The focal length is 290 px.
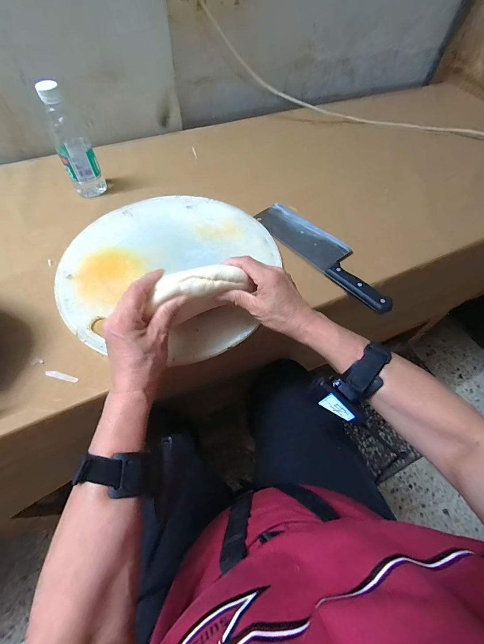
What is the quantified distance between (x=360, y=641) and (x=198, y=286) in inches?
11.83

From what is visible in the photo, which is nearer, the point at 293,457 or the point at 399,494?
the point at 293,457

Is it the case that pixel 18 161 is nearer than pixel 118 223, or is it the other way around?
pixel 118 223

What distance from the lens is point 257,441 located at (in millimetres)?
608

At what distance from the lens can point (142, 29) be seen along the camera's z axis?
572 mm

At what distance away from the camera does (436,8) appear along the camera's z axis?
33.53 inches

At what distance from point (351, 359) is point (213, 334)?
18.0 centimetres

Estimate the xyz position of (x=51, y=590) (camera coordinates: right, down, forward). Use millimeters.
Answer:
(-138, 196, 208)

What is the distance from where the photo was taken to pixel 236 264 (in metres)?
0.350

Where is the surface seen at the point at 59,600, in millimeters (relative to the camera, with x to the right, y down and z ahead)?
(-131, 199, 204)

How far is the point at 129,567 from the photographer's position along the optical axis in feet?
0.784

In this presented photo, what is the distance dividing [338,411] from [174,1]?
0.825m

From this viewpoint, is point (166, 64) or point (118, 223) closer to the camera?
point (118, 223)

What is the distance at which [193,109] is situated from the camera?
0.743 meters

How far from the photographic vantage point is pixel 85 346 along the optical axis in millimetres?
384

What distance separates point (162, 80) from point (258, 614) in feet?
2.922

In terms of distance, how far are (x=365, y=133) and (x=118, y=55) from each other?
0.590 metres

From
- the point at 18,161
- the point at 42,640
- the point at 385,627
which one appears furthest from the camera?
the point at 18,161

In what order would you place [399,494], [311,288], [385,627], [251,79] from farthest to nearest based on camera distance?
[399,494] > [251,79] > [311,288] > [385,627]

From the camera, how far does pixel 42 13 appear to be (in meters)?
0.502

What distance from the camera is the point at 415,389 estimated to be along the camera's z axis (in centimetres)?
30.0

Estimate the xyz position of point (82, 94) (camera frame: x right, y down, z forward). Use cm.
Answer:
(-33.7, -48.2, 60.5)

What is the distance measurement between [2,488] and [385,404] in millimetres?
739
